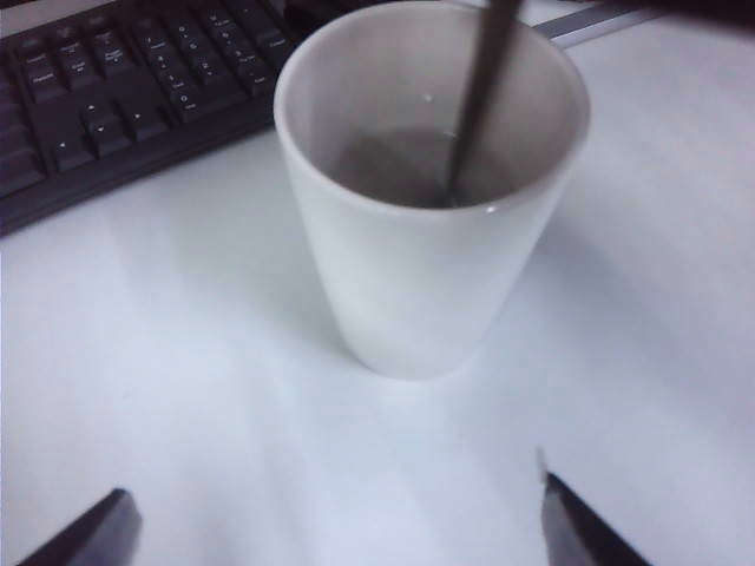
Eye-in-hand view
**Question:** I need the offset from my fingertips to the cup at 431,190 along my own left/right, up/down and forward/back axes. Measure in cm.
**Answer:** 2.4 right, 1.4 up, 12.6 forward

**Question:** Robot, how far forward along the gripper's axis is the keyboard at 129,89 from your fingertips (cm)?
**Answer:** 22.8

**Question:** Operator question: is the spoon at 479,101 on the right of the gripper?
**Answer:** yes

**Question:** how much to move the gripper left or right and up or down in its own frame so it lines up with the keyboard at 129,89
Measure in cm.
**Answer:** 12.7 left, 3.3 up

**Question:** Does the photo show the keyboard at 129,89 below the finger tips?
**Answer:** no

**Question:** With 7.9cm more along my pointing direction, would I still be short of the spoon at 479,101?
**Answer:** yes

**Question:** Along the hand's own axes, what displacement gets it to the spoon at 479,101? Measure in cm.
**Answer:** 3.7 right, 4.8 up, 10.8 forward

